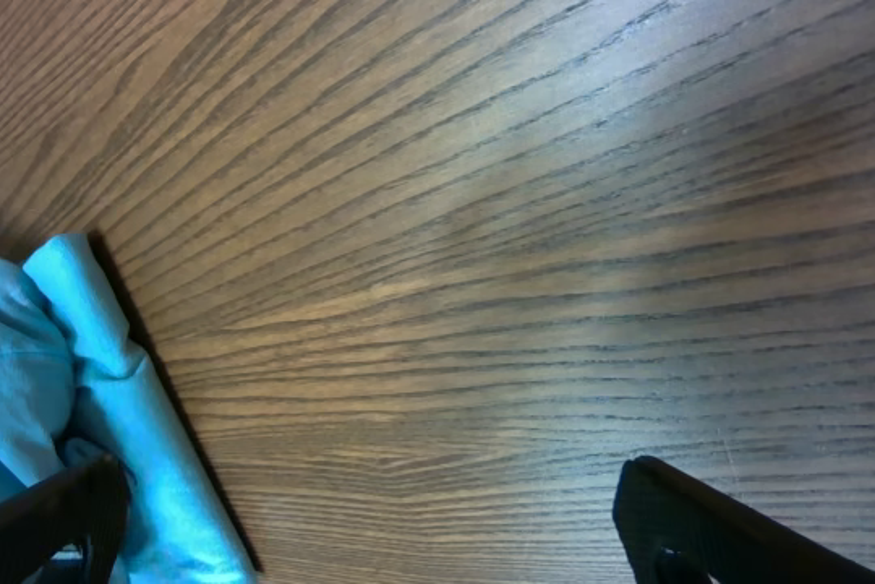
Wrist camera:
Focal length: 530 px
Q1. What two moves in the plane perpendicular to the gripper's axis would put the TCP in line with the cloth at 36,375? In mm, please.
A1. 162mm to the left, 71mm down.

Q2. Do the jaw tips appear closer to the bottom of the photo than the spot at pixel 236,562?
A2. No.

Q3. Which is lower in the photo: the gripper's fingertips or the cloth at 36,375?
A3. The gripper's fingertips.

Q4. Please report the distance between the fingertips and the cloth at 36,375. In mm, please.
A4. Roughly 224mm.

